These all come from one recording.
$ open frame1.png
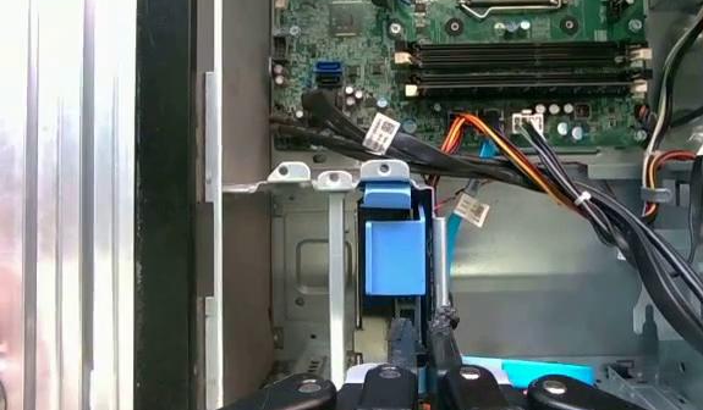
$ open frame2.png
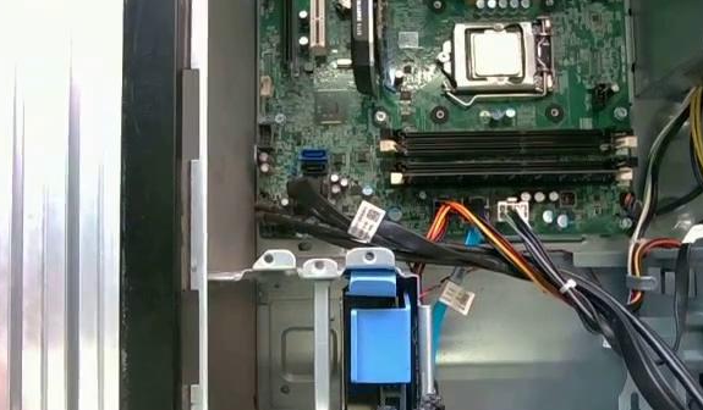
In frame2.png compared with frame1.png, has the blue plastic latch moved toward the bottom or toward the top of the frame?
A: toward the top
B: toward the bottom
B
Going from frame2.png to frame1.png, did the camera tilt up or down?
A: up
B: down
B
